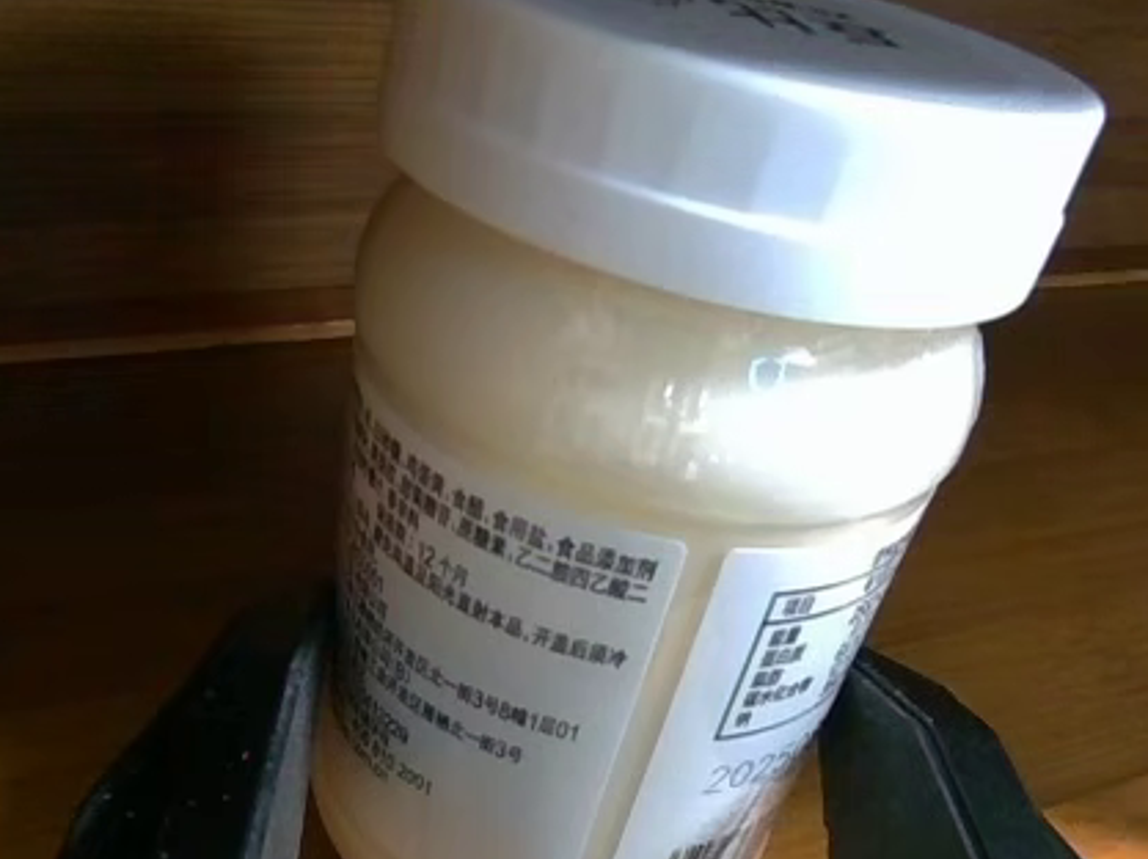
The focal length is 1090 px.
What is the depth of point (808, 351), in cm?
7.1
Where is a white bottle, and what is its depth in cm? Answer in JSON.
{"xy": [703, 229], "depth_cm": 6.4}
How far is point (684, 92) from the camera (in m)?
0.061
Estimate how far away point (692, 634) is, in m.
0.080
